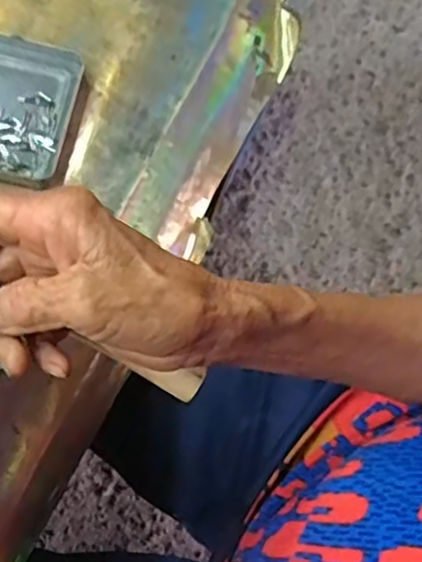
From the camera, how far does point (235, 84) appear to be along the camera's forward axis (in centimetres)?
52.0

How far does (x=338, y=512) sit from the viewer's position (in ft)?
1.030

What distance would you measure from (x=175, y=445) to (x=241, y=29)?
11.83 inches

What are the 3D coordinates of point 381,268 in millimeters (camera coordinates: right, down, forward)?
(252, -6, 1097)

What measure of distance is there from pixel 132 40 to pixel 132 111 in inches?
2.14

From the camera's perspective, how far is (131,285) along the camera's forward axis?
9.92 inches

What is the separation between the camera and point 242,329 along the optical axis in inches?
10.81

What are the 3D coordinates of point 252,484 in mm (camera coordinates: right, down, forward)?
(30, 145, 460)

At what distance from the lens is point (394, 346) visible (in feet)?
1.062

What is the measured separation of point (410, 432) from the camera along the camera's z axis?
325 mm

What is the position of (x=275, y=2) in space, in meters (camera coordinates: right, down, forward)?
(0.039, -0.189, 0.543)

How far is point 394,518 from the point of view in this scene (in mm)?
284

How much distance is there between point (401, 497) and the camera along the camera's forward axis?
288mm

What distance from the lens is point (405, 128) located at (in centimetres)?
120.7

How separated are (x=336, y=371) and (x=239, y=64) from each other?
0.280 metres
